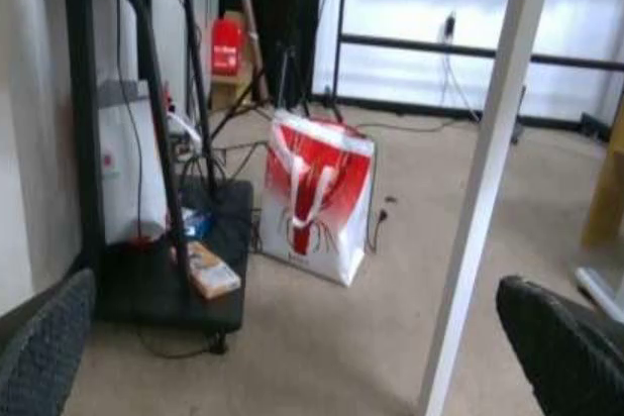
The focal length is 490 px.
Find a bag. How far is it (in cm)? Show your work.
Position in the image: (316, 201)
Endpoints: (264, 191), (369, 205)
Size in the image = √((369 - 264)² + (205 - 191)²) = 106 px
Physical size ≈ 28.4 cm
Depth = focal length · physical size / size in the image = 490 · 28.4 / 106 = 131.3 cm
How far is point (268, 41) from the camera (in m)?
2.654
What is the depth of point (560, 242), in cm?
165.6
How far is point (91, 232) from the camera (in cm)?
103.8
